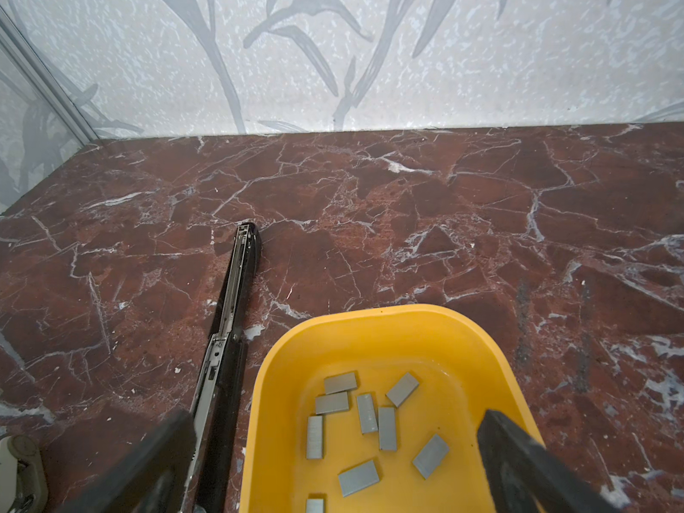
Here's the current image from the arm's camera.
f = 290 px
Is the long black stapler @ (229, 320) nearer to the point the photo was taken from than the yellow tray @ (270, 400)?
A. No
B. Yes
A
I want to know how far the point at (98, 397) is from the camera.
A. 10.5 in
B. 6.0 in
A
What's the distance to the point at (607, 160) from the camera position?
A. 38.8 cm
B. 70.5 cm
A
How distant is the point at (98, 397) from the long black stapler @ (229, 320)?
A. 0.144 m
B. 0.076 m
A
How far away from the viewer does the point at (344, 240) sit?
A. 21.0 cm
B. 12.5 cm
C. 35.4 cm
C
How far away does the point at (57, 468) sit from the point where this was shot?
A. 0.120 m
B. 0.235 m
B
